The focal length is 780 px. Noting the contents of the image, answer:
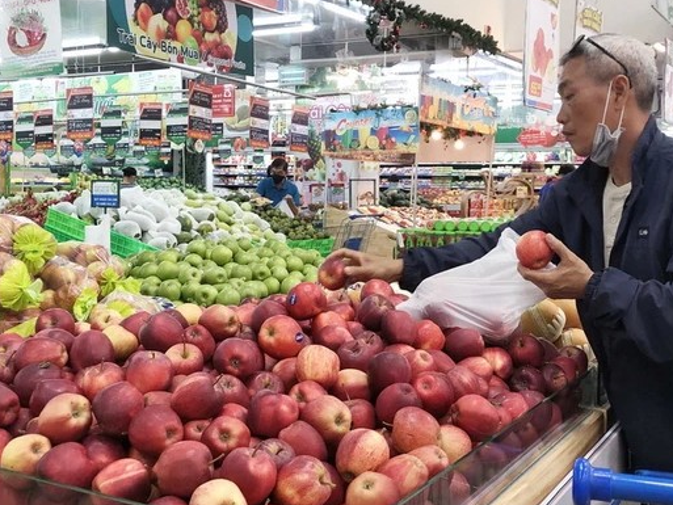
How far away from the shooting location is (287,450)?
1.39m

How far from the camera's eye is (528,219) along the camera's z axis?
2576 millimetres

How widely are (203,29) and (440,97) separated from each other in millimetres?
4222

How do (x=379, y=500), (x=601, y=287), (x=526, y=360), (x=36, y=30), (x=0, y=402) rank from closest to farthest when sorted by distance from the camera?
1. (x=379, y=500)
2. (x=0, y=402)
3. (x=601, y=287)
4. (x=526, y=360)
5. (x=36, y=30)

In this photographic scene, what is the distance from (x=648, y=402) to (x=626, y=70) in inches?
34.2

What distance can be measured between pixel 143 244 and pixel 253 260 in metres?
0.82

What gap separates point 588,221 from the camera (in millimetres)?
2247

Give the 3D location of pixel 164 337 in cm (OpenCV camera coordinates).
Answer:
(-40, 20, 183)

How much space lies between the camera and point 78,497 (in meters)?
1.28

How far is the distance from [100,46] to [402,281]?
1358cm

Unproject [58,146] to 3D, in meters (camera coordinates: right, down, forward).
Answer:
(-5.50, -2.10, 15.39)

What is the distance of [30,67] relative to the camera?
6.32 m

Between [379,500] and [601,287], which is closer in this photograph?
[379,500]

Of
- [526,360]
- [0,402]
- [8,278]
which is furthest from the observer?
[8,278]

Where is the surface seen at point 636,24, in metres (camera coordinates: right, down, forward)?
(4.57, -3.48, 11.88)

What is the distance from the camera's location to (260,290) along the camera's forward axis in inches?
152

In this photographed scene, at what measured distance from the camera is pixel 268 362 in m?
1.90

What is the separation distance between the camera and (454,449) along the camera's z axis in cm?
159

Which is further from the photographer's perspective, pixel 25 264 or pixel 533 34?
pixel 533 34

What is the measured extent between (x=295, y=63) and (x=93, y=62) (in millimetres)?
5267

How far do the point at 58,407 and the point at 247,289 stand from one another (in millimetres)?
2278

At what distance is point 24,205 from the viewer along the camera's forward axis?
5.95 m

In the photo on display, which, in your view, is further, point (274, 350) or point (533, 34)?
point (533, 34)
